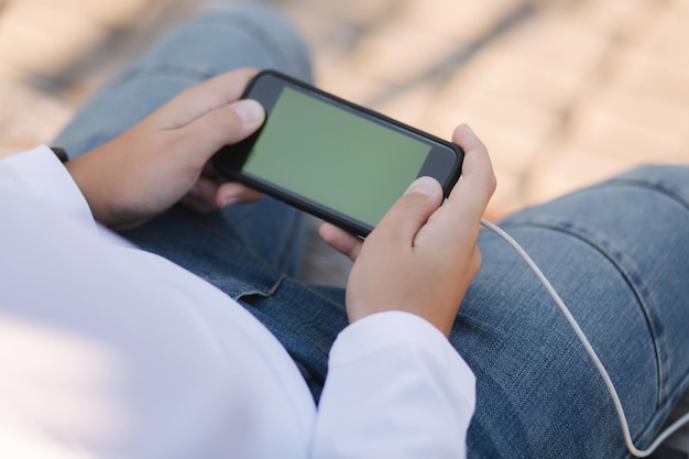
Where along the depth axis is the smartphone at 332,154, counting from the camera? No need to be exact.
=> Close to 62 centimeters.
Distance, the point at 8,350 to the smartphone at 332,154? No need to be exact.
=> Around 25 centimeters.
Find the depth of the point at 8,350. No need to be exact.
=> 41 centimeters from the camera.
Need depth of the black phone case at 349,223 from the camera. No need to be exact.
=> 59 centimeters from the camera.
